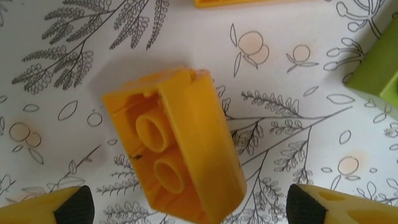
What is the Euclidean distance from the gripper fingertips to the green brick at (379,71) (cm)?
~8.1 cm.

